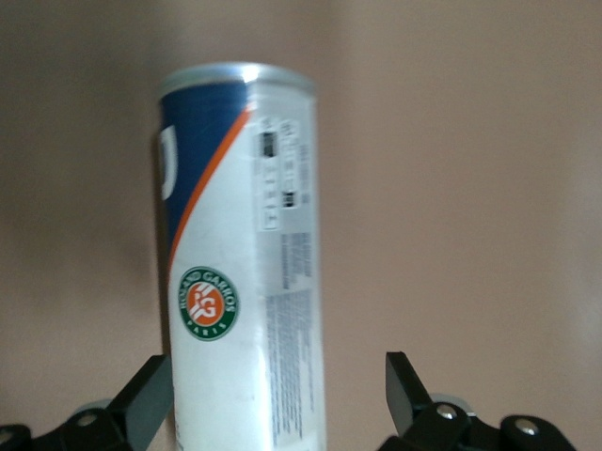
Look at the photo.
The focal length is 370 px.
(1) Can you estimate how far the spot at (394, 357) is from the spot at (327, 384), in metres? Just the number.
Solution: 0.109
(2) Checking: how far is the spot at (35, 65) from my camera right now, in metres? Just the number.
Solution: 0.178
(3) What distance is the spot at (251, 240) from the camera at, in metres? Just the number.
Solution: 0.149
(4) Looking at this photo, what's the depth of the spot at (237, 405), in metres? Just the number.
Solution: 0.148
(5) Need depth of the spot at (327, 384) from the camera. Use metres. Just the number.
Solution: 0.235
